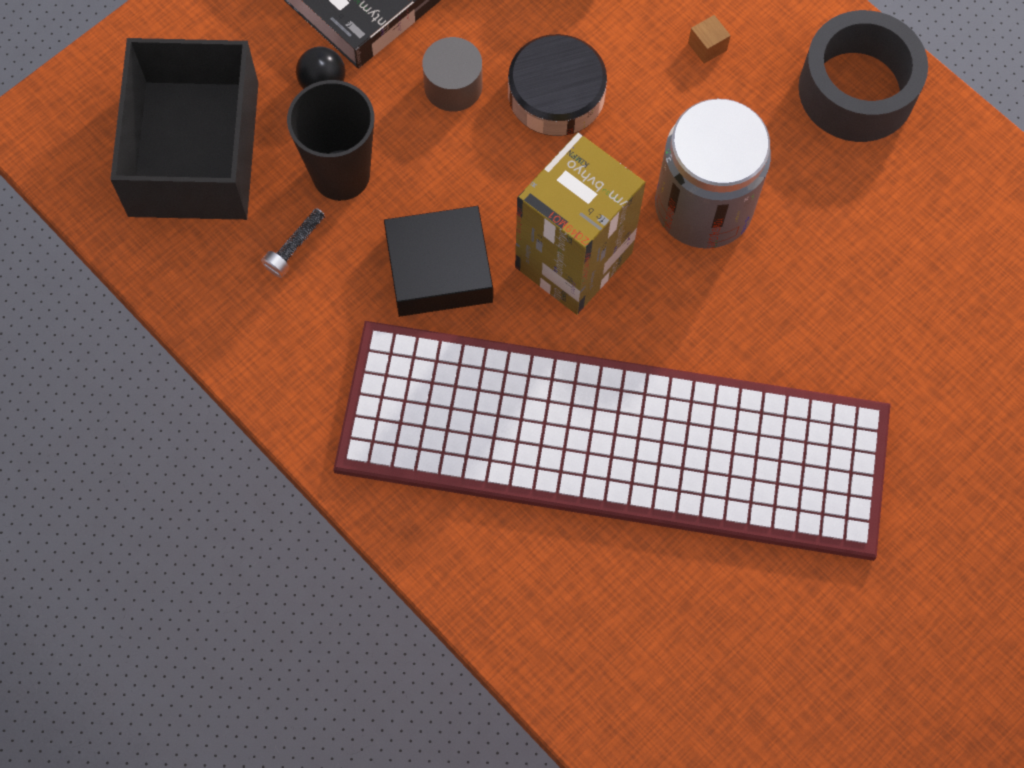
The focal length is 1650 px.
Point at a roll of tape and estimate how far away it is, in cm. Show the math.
Pixel: (874, 43)
Opposite edges: (841, 138), (885, 14)
Size in the image = √((885 - 841)² + (138 - 14)²) = 132 px
Physical size ≈ 11.3 cm
Distance = focal length × physical size / size in the image = 1650 × 11.3 / 132 = 141.2 cm
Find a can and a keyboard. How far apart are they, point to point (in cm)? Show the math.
Can: pixel (557, 84), depth ≈ 140.8 cm
Keyboard: pixel (616, 440), depth ≈ 131.8 cm
Gap in the image plane ≈ 30.4 cm
Depth gap = 140.8 - 131.8 = 9.0 cm
Total distance = √(gap in the image plane² + depth gap²) = √(30.4² + 9.0²) = 31.7 cm
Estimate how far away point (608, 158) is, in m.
1.275
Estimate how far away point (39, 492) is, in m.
2.141
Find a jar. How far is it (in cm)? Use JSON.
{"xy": [712, 173], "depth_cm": 128.9}
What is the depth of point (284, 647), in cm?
207.5
